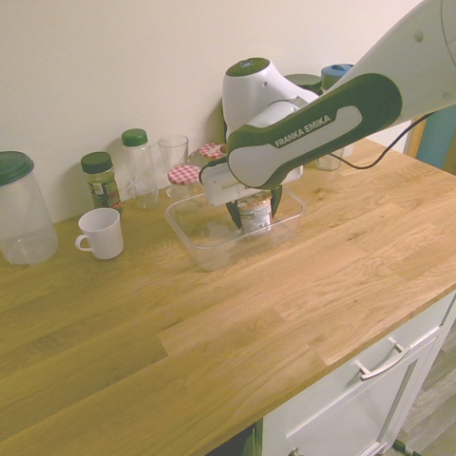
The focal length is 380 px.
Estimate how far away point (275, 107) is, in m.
0.541
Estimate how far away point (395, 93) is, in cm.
37.0
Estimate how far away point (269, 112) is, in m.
0.535
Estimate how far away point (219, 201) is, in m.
0.727
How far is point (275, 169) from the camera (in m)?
0.498
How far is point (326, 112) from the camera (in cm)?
40.9
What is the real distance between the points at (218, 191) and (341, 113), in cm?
33.7
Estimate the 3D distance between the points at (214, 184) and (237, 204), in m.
0.090
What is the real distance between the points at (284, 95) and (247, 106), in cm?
5.9
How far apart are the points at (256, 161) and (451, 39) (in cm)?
24.4
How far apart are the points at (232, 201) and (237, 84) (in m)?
0.249
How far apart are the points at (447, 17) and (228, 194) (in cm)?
44.8
